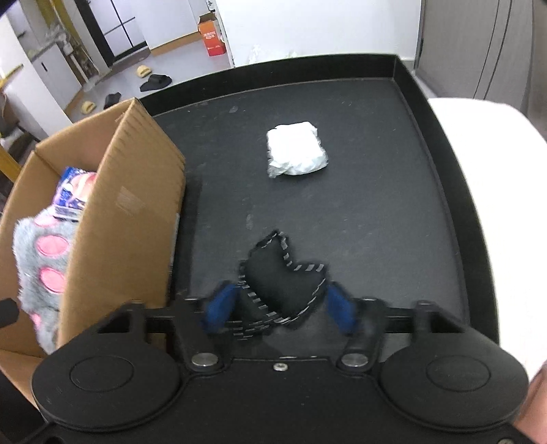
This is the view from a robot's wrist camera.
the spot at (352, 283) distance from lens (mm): 160
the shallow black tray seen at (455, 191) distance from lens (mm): 161
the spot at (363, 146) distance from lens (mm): 209
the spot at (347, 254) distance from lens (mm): 170
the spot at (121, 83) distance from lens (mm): 1565
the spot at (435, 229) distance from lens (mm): 167
